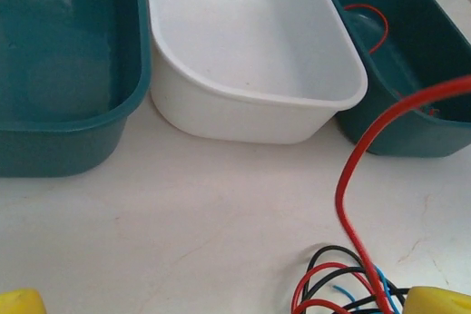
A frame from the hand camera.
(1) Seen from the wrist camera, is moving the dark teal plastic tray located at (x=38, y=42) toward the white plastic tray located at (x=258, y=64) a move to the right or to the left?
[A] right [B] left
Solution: A
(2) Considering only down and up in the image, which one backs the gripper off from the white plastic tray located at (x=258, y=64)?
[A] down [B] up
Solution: A
